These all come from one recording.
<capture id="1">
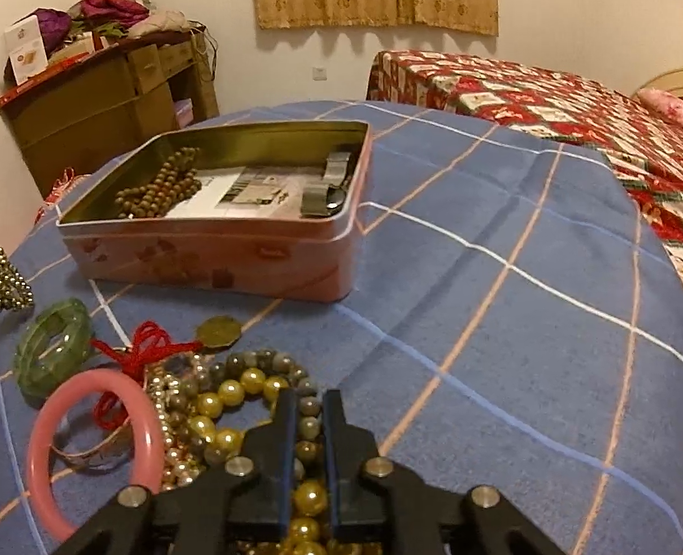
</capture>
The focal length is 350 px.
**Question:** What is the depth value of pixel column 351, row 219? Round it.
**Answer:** 16 centimeters.

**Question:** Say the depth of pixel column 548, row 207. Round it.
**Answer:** 24 centimeters.

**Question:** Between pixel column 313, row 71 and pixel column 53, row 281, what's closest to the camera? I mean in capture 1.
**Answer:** Pixel column 53, row 281.

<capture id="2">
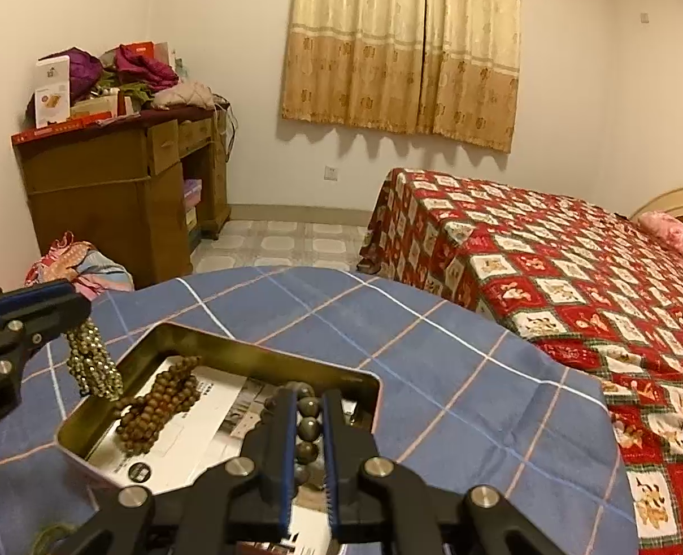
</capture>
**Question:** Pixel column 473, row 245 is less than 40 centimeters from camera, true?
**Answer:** No.

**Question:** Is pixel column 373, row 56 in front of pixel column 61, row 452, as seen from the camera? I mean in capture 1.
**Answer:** No.

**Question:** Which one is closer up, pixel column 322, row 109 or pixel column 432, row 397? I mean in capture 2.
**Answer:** Pixel column 432, row 397.

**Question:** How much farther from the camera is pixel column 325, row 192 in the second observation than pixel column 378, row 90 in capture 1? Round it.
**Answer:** 102 centimeters.

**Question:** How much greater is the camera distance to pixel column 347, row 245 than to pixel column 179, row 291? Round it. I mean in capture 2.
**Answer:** 169 centimeters.

